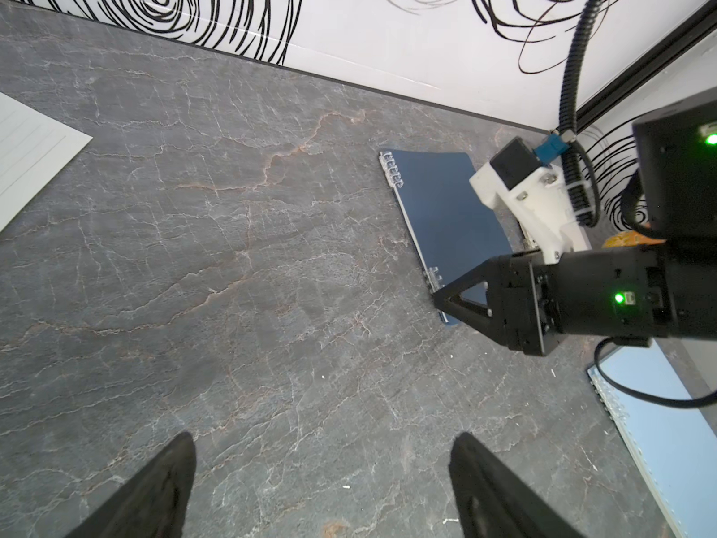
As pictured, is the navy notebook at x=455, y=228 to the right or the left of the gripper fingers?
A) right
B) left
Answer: A)
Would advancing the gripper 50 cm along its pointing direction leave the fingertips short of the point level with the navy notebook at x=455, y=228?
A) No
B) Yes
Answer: A)
